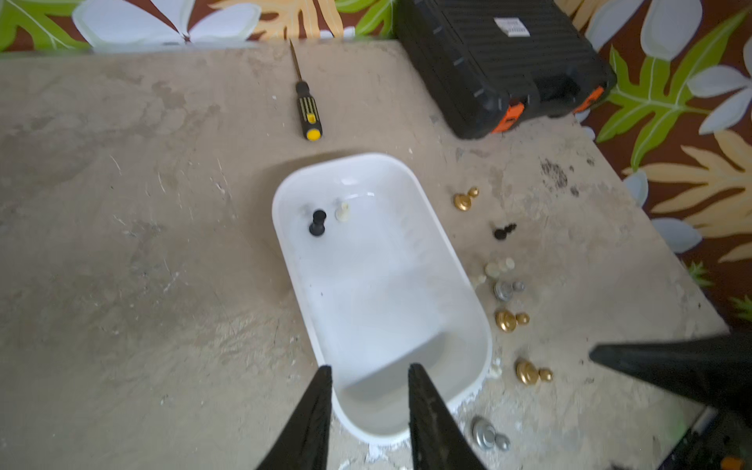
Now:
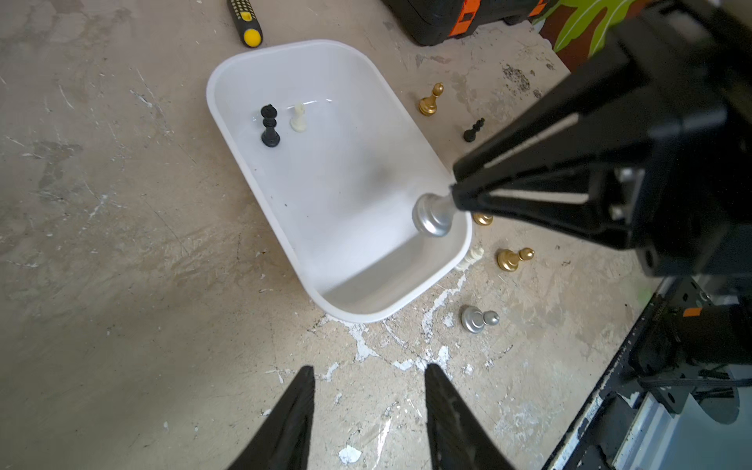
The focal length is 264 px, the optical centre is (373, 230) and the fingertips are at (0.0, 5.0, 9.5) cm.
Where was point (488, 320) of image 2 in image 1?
[499, 444]
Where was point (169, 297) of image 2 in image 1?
[213, 374]
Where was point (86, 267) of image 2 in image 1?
[154, 338]
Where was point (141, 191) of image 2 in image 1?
[206, 271]
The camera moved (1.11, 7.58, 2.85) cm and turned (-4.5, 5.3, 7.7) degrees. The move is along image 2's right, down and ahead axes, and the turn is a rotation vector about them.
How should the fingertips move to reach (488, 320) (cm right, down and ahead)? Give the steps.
In image 1: (499, 444)
Lens distortion: small, but non-square pixels can throw off triangulation
Depth by eye ≈ 24.9 cm
Right of the camera ≈ 10.9 cm
Down from the camera ≈ 7.9 cm
Offset = (right, down, depth) − fingertips = (10.9, 7.9, 24.9) − (0.0, 5.0, 9.5) = (10.9, 2.9, 15.4) cm
Is that point where the fingertips would close? no
